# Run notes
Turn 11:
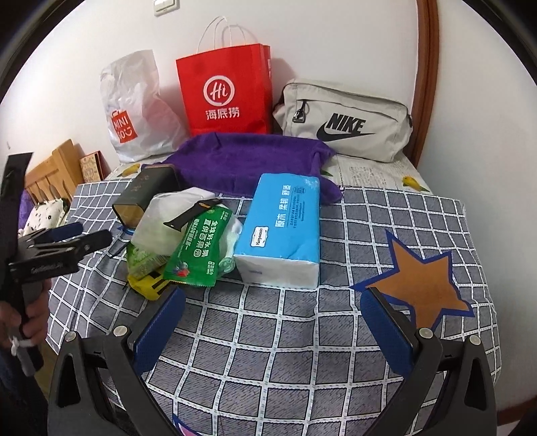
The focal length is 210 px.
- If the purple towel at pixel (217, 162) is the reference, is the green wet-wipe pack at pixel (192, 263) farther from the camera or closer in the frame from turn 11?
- Closer.
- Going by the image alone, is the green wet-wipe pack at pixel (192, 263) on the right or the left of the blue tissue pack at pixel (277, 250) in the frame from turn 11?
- Left.
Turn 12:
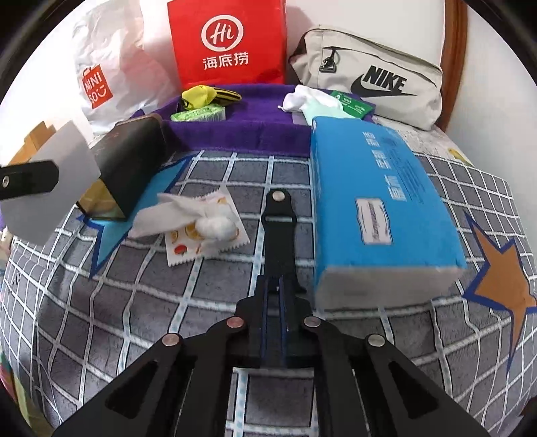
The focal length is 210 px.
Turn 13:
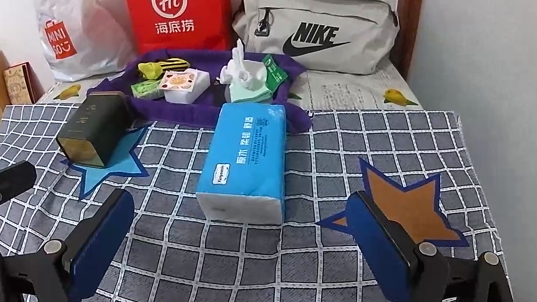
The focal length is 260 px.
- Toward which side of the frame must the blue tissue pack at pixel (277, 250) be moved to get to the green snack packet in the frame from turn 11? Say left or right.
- Left.
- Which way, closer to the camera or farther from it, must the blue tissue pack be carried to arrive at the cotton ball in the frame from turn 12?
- Farther.
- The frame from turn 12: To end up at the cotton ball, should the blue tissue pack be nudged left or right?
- Left.
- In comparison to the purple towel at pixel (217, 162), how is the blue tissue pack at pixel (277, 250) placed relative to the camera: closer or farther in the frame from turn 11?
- Closer.
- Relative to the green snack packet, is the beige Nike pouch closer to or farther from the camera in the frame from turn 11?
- Farther.
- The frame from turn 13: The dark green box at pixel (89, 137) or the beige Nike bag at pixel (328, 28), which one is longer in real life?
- The beige Nike bag.
